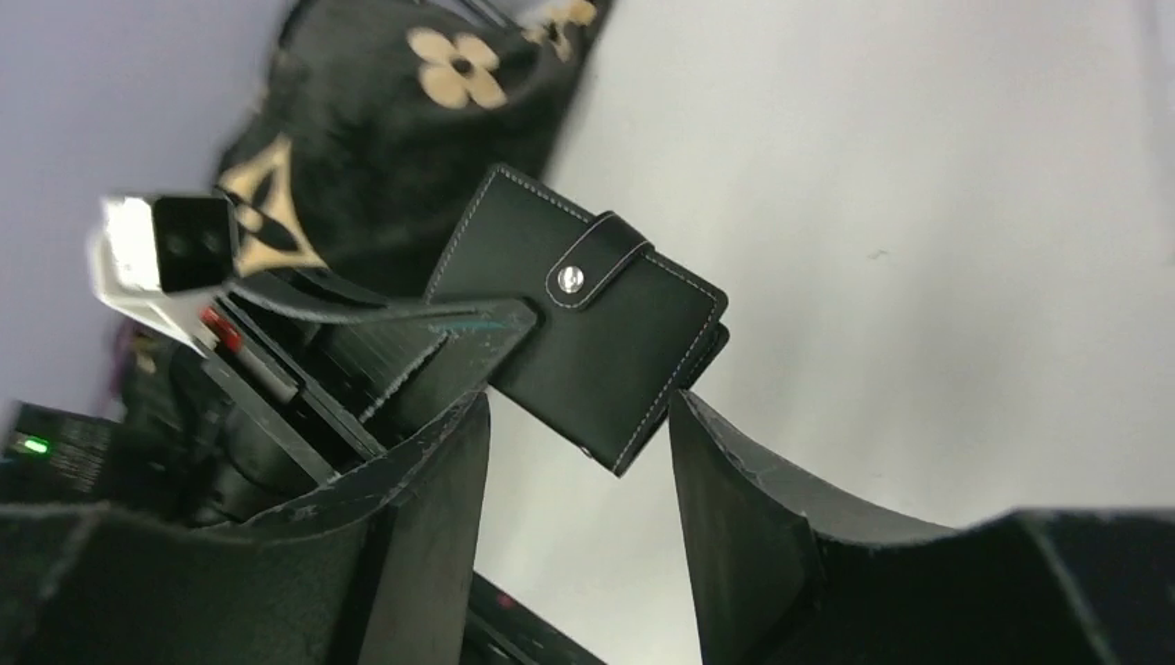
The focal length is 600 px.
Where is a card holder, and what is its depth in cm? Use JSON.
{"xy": [629, 335], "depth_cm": 21.9}
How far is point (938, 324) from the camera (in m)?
0.34
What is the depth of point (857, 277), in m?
0.38
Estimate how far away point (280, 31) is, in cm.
70.4
